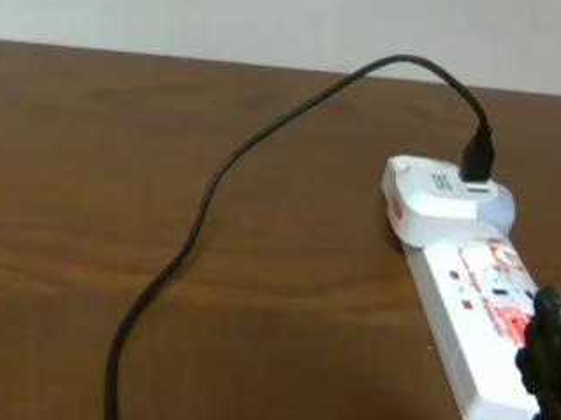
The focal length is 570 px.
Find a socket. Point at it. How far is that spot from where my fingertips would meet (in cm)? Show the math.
Where the fingertips would meet: at (223, 356), depth ≈ 9.5 cm
Socket: at (477, 308), depth ≈ 30.0 cm
Ahead = object depth - fingertip depth = 30.0 - 9.5 = 20.5 cm
Right of the fingertips ≈ 13.4 cm
Down from the fingertips ≈ 5.1 cm
Distance = sqrt(ahead^2 + right^2 + down^2) = sqrt(20.5^2 + 13.4^2 + 5.1^2) = 25.0 cm
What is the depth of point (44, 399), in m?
0.26
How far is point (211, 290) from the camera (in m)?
0.33
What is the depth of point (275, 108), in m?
0.53
